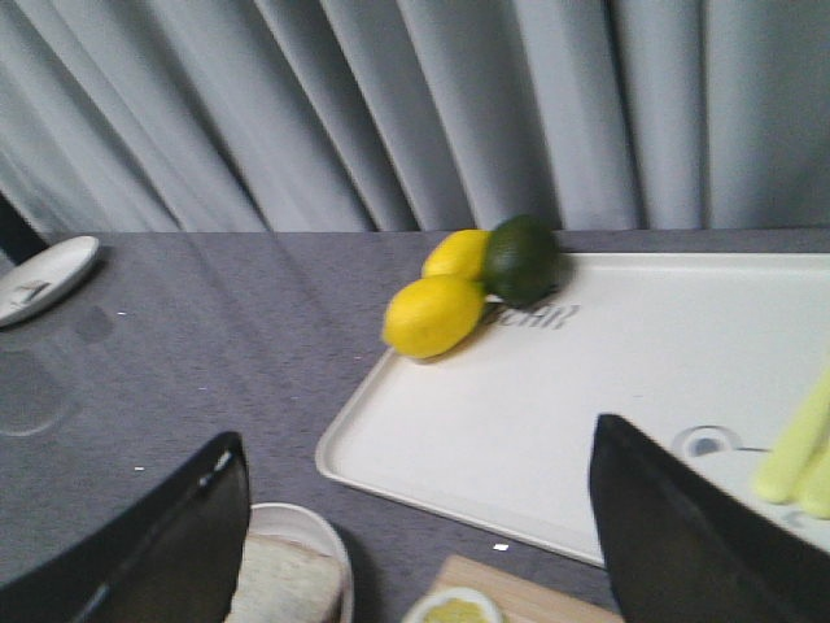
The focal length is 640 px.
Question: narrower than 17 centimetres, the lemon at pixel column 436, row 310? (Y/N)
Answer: Y

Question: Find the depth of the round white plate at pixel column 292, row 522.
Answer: The round white plate at pixel column 292, row 522 appears at a camera distance of 44.3 centimetres.

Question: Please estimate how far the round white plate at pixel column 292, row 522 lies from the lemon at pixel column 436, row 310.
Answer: The Euclidean distance from the round white plate at pixel column 292, row 522 to the lemon at pixel column 436, row 310 measures 19.0 centimetres.

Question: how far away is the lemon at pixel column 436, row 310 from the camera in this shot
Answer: The z-distance from the camera to the lemon at pixel column 436, row 310 is 51.2 centimetres.

